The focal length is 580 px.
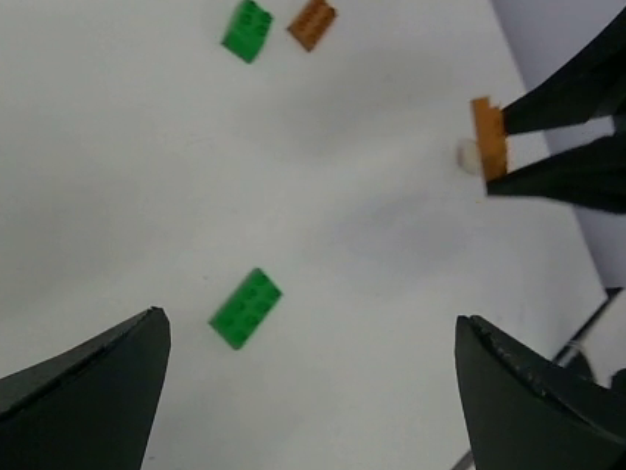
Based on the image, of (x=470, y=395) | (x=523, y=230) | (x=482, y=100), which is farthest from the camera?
(x=523, y=230)

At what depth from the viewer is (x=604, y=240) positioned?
86.8 cm

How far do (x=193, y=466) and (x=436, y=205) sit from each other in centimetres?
38.5

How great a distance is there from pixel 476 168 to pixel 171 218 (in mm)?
394

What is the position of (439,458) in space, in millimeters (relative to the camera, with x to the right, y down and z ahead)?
(127, 225, 565)

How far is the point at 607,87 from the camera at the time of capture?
0.969 feet

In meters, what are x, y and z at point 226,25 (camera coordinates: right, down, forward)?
(-0.078, -0.187, 0.526)

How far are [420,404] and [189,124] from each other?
13.52 inches

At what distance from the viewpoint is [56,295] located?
38.5 cm

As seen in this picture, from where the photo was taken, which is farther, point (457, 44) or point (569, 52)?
point (569, 52)

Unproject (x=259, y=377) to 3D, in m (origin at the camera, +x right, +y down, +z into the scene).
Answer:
(-0.042, 0.115, 0.463)

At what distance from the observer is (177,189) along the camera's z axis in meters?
0.458

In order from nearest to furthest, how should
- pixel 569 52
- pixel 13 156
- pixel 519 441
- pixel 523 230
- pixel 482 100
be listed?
pixel 519 441 → pixel 482 100 → pixel 13 156 → pixel 523 230 → pixel 569 52

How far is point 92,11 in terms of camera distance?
1.474ft

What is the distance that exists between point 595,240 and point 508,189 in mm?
659

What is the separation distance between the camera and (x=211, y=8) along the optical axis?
1.704 feet

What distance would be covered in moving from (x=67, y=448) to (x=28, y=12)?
0.410 meters

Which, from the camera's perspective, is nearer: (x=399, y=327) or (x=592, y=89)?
(x=592, y=89)

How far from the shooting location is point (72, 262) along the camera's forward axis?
15.62 inches

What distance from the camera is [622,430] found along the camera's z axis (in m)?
0.073

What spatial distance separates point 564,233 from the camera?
32.15 inches

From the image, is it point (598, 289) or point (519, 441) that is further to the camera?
point (598, 289)

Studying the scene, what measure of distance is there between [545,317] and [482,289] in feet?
0.441
